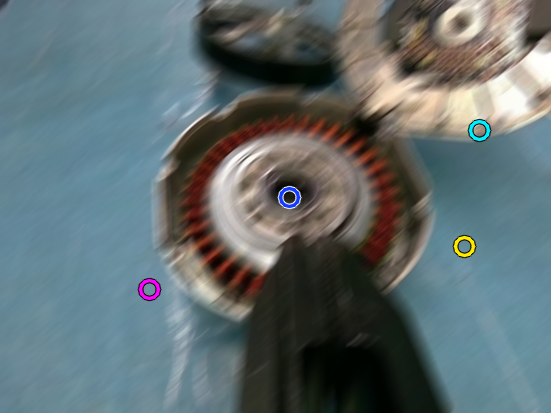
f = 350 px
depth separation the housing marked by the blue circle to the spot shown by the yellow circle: 2.3 cm
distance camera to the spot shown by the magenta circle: 14.5 cm
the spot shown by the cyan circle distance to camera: 12.1 cm
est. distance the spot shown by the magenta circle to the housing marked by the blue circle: 7.1 cm
